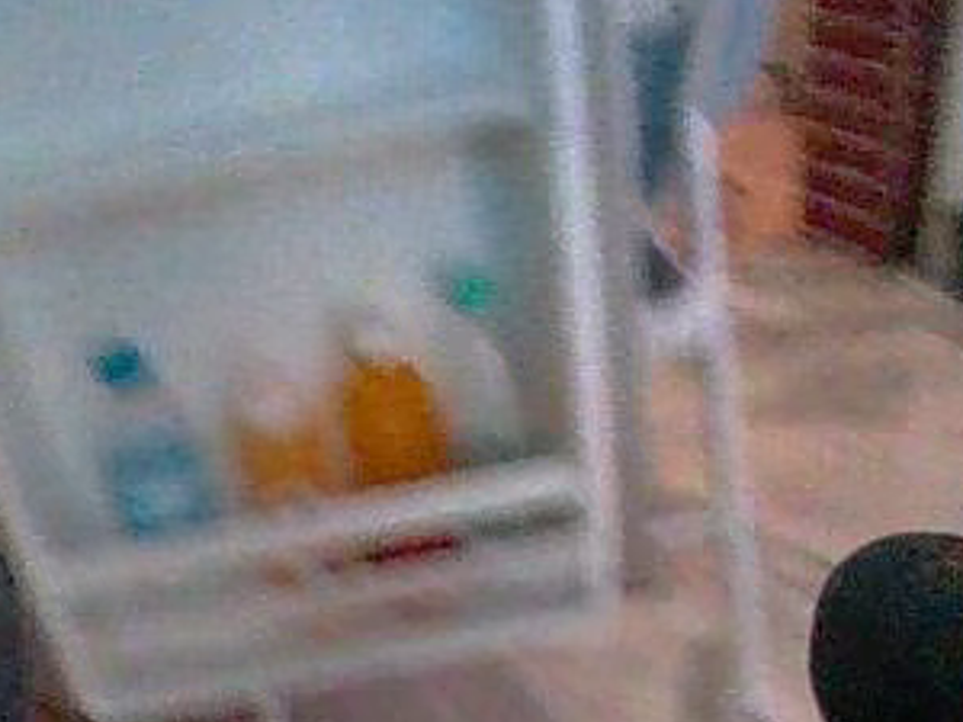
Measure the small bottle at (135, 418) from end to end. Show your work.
Real size: about 11.8 cm
Edges: (108, 346), (178, 532)
Size in the image = sqrt((178 - 108)^2 + (532 - 346)^2) = 199 px
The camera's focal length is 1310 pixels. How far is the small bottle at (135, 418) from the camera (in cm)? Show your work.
Distance from the camera = focal length * real size / size in the image = 1310 * 11.8 / 199 = 77.7 cm
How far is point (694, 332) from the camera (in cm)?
97.0
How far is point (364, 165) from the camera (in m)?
0.691
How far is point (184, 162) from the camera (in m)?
0.655
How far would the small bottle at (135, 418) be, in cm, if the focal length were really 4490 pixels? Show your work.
Distance from the camera = focal length * real size / size in the image = 4490 * 11.8 / 199 = 266.2 cm
